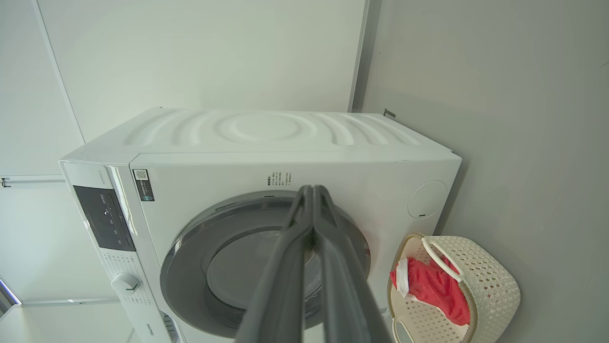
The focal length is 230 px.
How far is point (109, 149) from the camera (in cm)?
43.9
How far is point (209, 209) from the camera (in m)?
0.444
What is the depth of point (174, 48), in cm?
83.4
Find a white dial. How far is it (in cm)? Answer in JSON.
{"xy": [124, 283], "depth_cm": 50.0}
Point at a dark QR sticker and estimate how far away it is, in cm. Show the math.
Position in the image: (143, 185)
Opposite edges: (139, 169), (147, 201)
Span in pixels = sqrt((147 - 139)^2 + (201 - 169)^2) = 33 px
Actual span: about 6.2 cm
Depth = focal length * actual span / span in pixels = 230 * 6.2 / 33 = 43.2 cm
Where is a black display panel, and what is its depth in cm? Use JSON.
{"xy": [103, 217], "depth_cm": 43.8}
